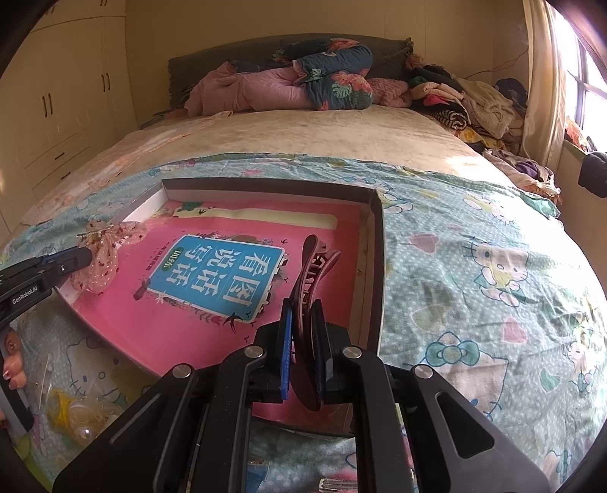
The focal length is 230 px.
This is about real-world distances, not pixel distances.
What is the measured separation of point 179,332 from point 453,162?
0.613 metres

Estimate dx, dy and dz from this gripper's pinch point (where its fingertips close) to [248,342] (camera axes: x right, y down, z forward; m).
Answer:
(-0.037, 0.028, 0.019)

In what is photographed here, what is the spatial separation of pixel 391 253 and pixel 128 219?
0.321 meters

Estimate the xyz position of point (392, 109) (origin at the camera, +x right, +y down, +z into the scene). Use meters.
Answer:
(0.526, -0.803, 1.093)

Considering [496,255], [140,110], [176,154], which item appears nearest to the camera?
[496,255]

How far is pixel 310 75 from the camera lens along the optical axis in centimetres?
91.1

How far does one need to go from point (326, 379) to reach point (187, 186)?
0.312 meters

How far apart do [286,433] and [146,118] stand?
9.980 ft

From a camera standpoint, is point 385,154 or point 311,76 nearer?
point 385,154

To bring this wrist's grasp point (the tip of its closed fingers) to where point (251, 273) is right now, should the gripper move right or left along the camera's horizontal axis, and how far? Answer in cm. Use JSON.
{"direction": "left", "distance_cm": 4.3}

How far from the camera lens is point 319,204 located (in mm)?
260

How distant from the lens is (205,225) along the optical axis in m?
0.259

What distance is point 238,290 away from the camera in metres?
0.183

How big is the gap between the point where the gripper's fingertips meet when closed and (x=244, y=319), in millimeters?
56

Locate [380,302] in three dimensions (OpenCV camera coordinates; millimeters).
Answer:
(46, 31, 128)

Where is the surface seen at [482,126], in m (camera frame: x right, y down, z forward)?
(1.183, -0.800, 1.007)

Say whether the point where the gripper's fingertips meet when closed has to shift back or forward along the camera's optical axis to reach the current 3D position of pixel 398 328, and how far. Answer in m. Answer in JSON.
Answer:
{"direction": "forward", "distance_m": 0.024}

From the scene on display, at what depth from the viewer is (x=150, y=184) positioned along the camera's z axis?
0.376m

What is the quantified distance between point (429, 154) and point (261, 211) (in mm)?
471

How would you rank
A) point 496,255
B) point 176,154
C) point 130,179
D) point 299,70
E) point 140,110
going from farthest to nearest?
point 140,110
point 299,70
point 176,154
point 130,179
point 496,255

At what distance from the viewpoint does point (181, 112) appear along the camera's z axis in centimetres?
137.0

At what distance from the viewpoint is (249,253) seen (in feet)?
0.706

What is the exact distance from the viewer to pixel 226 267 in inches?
7.90

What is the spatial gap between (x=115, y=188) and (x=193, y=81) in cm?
184.9

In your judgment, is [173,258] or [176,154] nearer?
[173,258]

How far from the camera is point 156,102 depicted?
183.0 cm

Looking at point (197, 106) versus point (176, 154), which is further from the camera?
point (197, 106)
